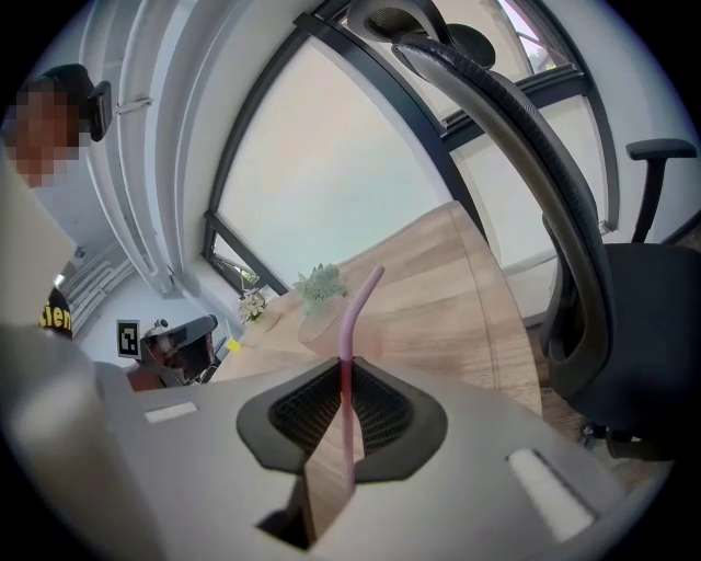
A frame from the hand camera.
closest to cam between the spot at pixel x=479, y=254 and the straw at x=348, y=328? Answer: the straw at x=348, y=328
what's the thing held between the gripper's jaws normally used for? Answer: it's normally used for sipping drinks.
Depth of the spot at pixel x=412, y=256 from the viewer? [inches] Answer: 14.0 inches
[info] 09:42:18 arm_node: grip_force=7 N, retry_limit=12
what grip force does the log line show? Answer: 7 N
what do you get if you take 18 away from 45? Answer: 45 minus 18 is 27.
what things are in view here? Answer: a table, plants, a pink straw, an office chair, windows, pipes, a person and gripper jaws
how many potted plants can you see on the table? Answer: there are two plants on the table.
